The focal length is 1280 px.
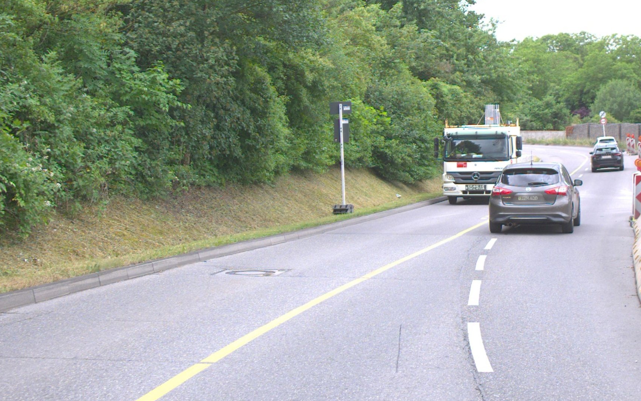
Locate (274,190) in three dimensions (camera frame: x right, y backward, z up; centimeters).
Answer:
(-118, -3247, 24)

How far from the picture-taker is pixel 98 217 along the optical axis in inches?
852

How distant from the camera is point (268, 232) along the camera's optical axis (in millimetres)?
24495

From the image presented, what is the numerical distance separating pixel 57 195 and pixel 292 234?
20.1 feet

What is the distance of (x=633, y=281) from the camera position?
16728 millimetres

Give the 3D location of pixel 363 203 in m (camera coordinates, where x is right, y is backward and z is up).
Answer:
(1.16, -34.40, -0.07)

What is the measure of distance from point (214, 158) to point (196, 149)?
2.64 m

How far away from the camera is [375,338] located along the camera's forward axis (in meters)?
11.3

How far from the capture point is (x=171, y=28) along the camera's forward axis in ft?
84.5

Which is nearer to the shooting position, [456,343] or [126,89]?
[456,343]

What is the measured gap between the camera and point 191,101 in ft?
80.6

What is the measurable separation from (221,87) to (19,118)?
630 centimetres

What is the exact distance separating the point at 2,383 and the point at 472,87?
155 feet

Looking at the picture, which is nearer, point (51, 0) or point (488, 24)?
point (51, 0)

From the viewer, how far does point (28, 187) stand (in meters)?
18.2

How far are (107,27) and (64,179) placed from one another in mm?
3532

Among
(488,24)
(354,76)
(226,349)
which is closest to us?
(226,349)

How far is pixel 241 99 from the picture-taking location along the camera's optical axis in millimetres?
29095

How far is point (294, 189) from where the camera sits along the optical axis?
3417 centimetres

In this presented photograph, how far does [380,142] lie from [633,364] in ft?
113

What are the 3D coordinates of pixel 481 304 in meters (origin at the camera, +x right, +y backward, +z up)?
(1.77, -14.04, -1.14)

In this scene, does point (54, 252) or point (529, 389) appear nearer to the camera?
point (529, 389)

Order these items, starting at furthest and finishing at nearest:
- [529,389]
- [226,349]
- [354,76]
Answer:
[354,76], [226,349], [529,389]
